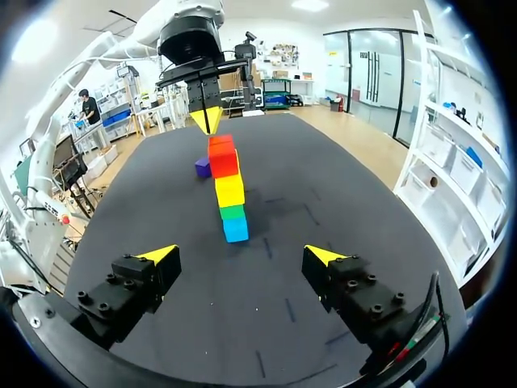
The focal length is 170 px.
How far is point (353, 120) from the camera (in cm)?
311.3
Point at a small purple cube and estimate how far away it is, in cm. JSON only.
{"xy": [203, 170], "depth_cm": 34.7}
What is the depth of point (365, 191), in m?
0.282
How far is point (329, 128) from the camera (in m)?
2.661
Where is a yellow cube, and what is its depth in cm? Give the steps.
Position in the image: (229, 186)
Endpoints: (227, 177), (233, 205)
Span in the image = sqrt((233 - 227)^2 + (205 - 177)^2) = 29 px
Physical span: about 3.4 cm
Distance from the camera = focal length * physical span / span in the image = 170 * 3.4 / 29 = 19.9 cm
